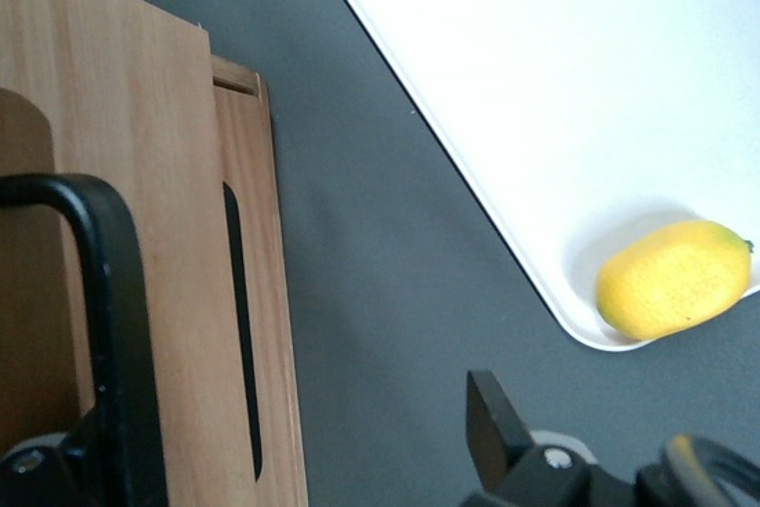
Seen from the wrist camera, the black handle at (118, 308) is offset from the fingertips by 3.7 cm left.
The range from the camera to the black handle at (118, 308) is 11.4 cm.
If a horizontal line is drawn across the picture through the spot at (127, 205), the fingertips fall below it.
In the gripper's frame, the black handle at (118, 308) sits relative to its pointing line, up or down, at 3.5 cm up.
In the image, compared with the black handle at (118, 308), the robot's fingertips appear lower.
